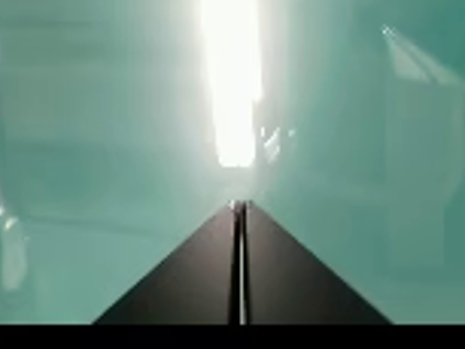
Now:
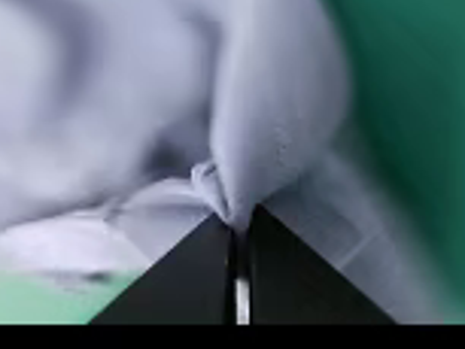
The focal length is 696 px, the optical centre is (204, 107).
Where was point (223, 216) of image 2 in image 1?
on the gripper
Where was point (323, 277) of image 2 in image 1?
on the gripper
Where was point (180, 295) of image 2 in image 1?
on the gripper
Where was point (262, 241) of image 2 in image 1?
on the gripper
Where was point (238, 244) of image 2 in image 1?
on the gripper
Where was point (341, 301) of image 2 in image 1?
on the gripper
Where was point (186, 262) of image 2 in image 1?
on the gripper
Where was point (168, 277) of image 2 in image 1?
on the gripper
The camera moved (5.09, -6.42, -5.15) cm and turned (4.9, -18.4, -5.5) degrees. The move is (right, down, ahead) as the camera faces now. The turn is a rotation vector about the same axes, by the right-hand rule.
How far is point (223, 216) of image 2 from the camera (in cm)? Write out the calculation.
Same point in image 1: it moves with the camera, so can't triangulate
Estimated depth ~ 15.1 cm
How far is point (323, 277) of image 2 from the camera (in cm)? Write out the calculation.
Same point in image 1: it moves with the camera, so can't triangulate
Estimated depth ~ 12.1 cm
